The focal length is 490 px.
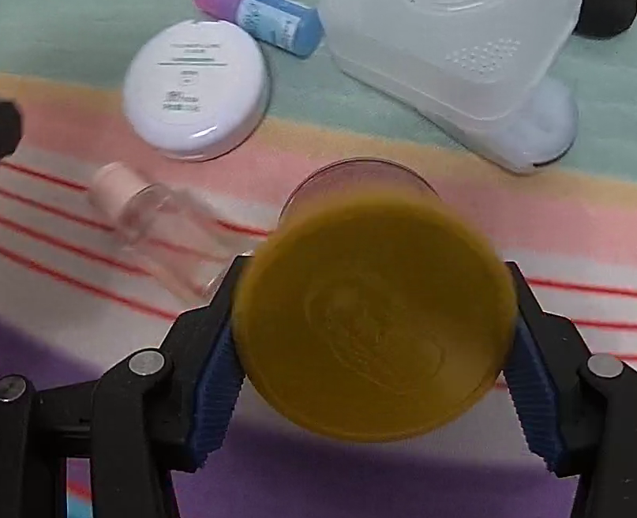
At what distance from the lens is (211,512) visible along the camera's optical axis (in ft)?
0.513

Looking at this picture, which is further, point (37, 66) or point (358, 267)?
point (37, 66)

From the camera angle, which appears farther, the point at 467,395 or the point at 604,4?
the point at 604,4

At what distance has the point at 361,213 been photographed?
0.088m

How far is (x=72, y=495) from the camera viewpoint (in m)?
0.161

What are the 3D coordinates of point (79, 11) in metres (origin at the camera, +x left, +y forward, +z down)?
(0.123, 0.197, -0.113)

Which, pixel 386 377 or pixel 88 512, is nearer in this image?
pixel 386 377

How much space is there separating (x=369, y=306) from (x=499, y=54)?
0.096 m

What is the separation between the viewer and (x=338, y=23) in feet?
0.517

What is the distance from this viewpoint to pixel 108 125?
0.603 ft

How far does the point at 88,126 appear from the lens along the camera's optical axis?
185 mm

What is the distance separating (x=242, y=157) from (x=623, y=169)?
148 mm

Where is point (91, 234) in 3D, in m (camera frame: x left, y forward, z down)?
(0.089, 0.177, -0.006)

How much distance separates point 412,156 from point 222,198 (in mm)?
70

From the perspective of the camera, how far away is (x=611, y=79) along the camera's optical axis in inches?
6.56

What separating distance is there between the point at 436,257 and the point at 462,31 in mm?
91

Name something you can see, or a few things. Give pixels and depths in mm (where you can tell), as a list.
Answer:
- can (372, 320): 98 mm
- plastic case (456, 17): 142 mm
- blue bottle (266, 17): 166 mm
- clear bottle (155, 220)
- compact (196, 88): 165 mm

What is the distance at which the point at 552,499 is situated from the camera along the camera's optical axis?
145 millimetres
